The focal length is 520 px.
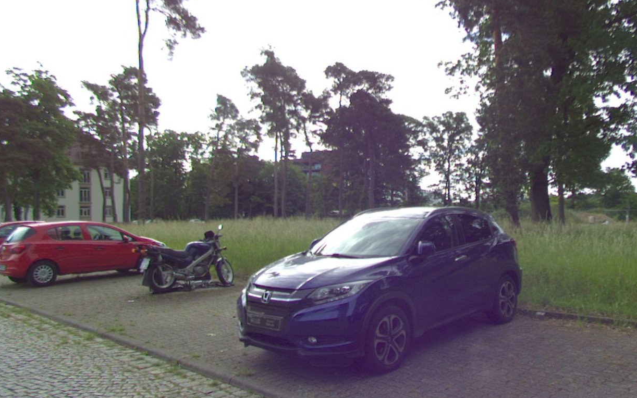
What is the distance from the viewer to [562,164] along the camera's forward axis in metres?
25.3

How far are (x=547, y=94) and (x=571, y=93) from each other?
5.60 meters

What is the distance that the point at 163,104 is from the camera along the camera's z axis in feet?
205

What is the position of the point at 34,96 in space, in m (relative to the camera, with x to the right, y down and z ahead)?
(-36.73, -12.99, 71.71)

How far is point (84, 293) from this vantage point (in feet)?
39.1

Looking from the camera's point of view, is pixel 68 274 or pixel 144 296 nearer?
pixel 144 296

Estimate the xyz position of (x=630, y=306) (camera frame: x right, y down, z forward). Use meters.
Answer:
(4.24, 1.41, 6.68)

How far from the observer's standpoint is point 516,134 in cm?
2266

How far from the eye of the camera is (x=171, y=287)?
34.7ft

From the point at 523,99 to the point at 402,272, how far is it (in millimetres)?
19254

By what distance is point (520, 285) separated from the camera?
696 centimetres

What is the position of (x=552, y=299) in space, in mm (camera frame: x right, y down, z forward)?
(3493, 1452, 7426)

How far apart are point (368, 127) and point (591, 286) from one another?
172 ft

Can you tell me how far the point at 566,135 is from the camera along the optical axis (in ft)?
85.5

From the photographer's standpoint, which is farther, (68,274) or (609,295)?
(68,274)

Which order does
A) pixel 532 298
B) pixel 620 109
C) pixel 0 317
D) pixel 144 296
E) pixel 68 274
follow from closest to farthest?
1. pixel 532 298
2. pixel 0 317
3. pixel 144 296
4. pixel 68 274
5. pixel 620 109

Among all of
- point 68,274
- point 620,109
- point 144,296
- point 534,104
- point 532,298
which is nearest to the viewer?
point 532,298

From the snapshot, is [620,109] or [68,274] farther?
[620,109]

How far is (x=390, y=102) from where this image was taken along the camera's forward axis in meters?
62.0

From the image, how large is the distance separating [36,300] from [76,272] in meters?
2.20

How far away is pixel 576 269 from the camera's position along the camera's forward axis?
26.9 feet

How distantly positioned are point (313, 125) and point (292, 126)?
44.7 feet

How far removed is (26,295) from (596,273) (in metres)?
11.4
